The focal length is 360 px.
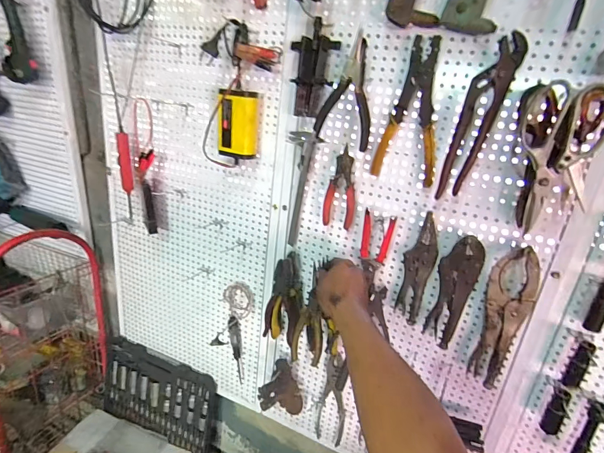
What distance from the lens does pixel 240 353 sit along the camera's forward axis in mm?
907

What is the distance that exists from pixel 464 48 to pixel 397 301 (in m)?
0.435

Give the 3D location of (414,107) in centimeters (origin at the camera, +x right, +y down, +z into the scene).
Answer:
(18.2, -19.1, 57.7)

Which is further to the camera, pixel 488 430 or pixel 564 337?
pixel 488 430

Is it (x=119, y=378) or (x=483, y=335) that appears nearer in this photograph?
(x=483, y=335)

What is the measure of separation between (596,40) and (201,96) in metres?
0.656

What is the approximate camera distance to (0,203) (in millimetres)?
1064

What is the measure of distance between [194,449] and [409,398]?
0.903 metres

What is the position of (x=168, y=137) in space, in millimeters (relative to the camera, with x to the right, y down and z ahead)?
(-303, -202, 814)

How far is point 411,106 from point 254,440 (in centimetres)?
101.0

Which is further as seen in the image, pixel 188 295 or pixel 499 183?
pixel 188 295

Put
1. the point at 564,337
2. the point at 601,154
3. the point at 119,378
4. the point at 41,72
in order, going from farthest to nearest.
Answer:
1. the point at 119,378
2. the point at 41,72
3. the point at 564,337
4. the point at 601,154

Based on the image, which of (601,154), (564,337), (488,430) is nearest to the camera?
(601,154)

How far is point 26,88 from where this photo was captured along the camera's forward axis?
0.949m

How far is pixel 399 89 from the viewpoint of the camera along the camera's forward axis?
58.0 cm

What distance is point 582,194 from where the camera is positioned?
51.2 cm

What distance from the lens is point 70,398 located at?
1.112m

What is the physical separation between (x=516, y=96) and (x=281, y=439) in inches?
39.05

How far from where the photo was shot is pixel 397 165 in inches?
24.35

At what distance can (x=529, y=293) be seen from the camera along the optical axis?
0.550 m

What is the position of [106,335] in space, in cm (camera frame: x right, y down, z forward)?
(-63.1, 35.0, 115.6)

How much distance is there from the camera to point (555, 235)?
0.546 m

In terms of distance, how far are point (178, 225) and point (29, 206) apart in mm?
582
